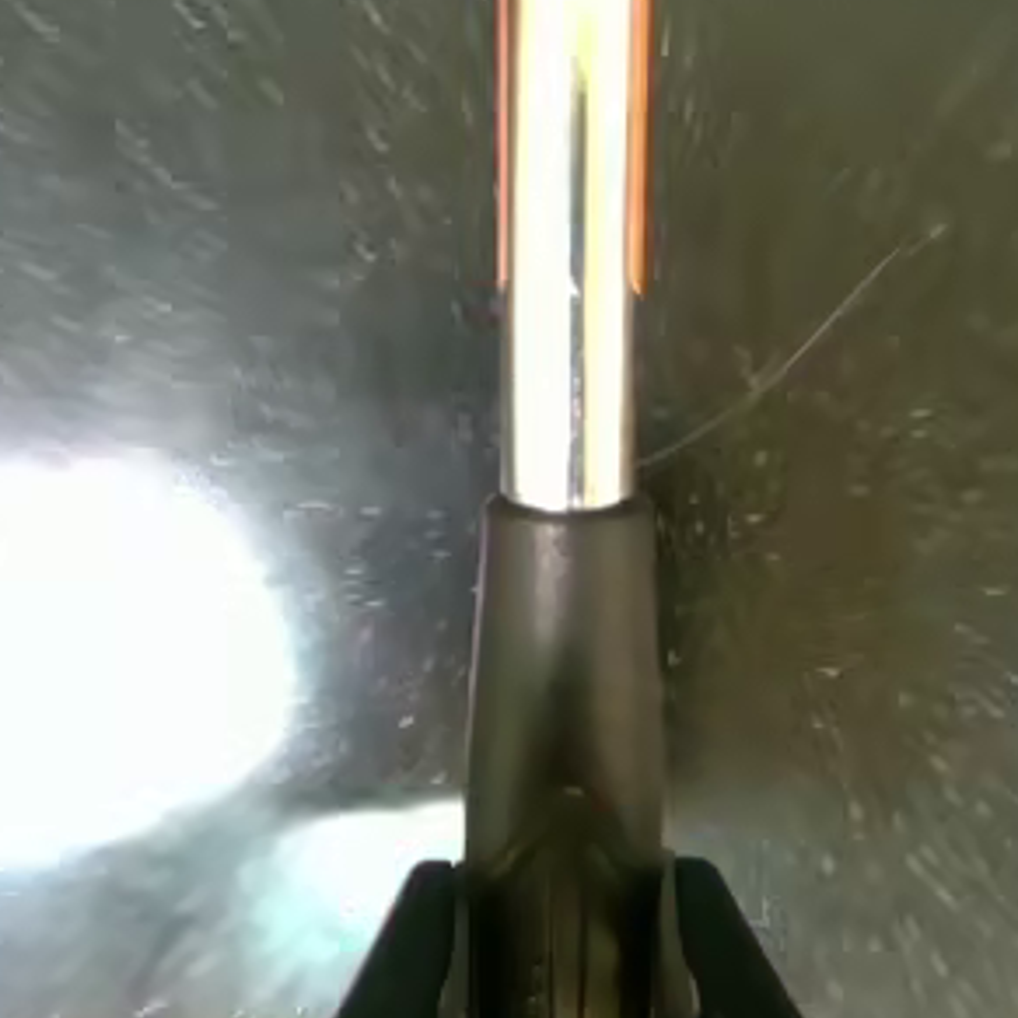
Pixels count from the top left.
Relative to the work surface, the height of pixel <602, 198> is 5.7 cm.
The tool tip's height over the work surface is 5.1 cm.
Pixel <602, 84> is 5.8 cm above the work surface.
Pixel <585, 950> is 6.0 cm above the work surface.
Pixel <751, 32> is 0.0 cm above the work surface.
